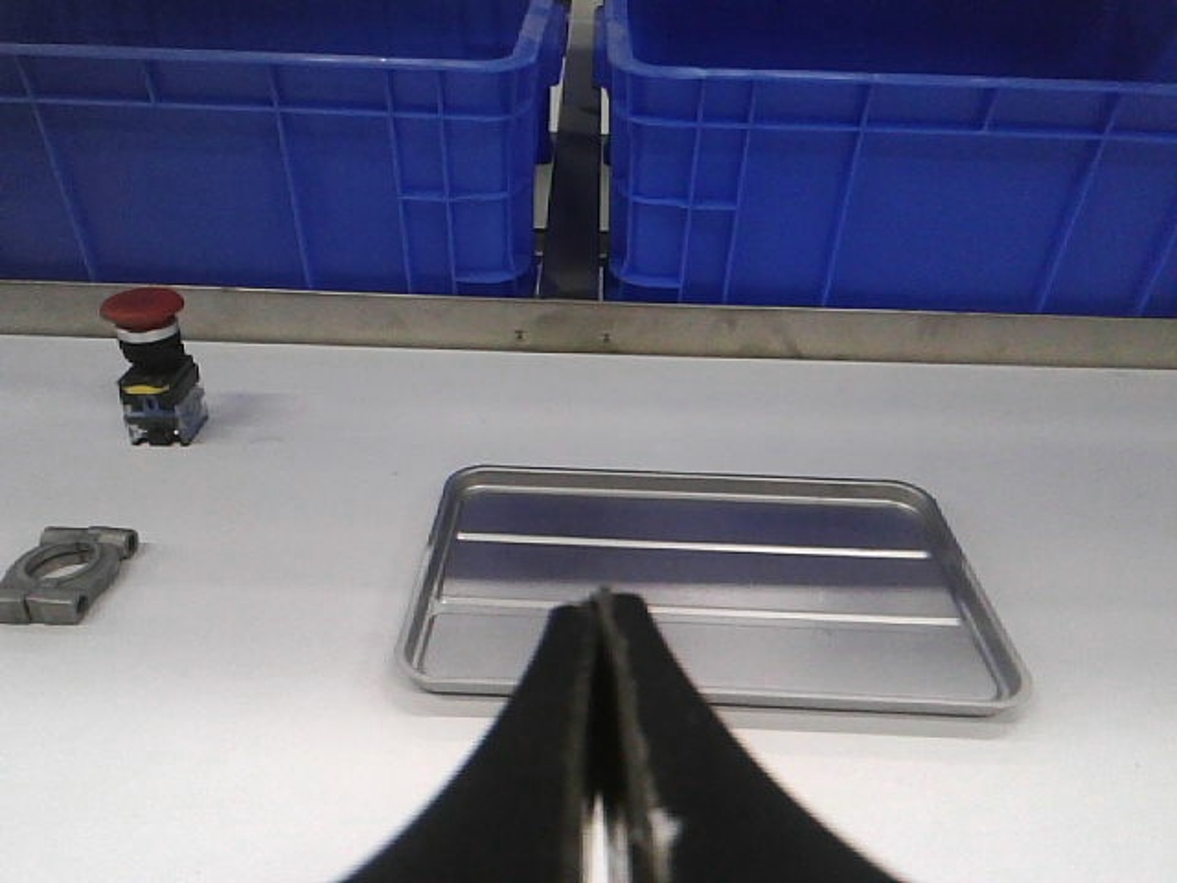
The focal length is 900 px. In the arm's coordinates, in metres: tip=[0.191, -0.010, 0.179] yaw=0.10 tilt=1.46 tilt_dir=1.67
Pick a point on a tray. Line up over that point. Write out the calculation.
Tray: at (799, 593)
Spot straight below the gripper: below the picture
Error right in the picture ~ 0.093 m
Error up in the picture ~ 0.225 m
Picture right, in the arm's axes = (cos(yaw), sin(yaw)) = (cos(0.10), sin(0.10)) = (0.995, 0.100)
Picture up, in the arm's axes = (-sin(yaw), cos(yaw)) = (-0.100, 0.995)
Move = error right * picture right + error up * picture up = 0.093 * (0.995, 0.100) + 0.225 * (-0.100, 0.995) = (0.070, 0.233) m
New position = tip + move = (0.191, -0.010) + (0.070, 0.233) = (0.261, 0.223) m
Length of the move = sqrt(0.070**2 + 0.233**2) = 0.243 m
Lined up before the move (within 0.02 m)? 0.243 >= 0.02, so no
